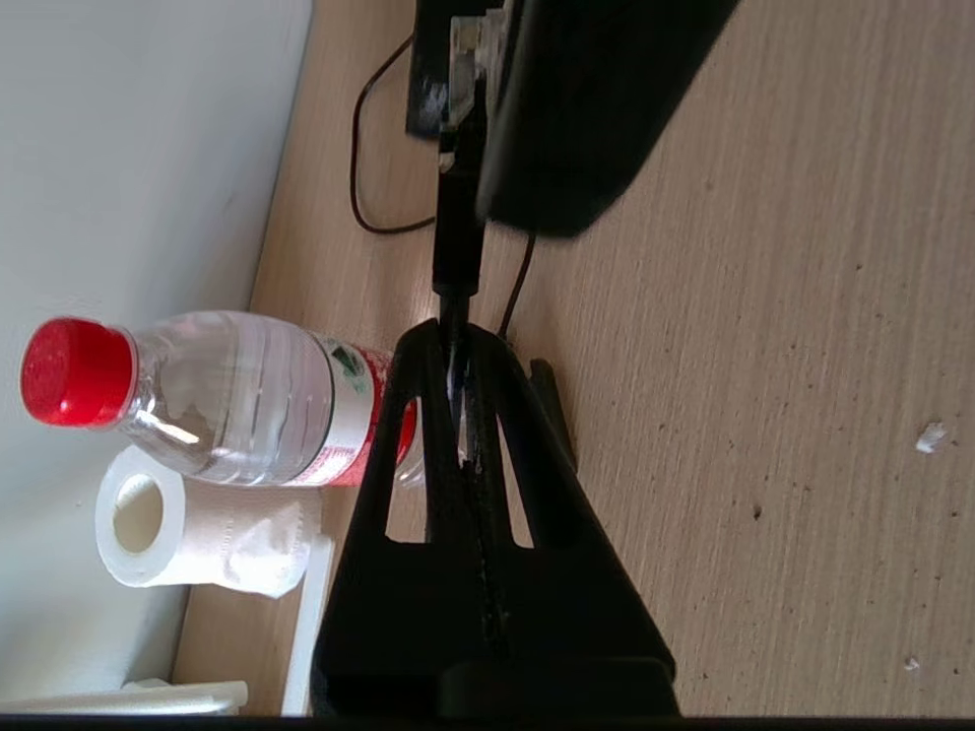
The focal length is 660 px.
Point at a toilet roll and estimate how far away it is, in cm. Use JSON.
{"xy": [184, 531], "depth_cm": 33.0}
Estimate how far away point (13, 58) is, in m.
0.349
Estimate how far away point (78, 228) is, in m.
0.385
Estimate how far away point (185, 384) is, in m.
0.232
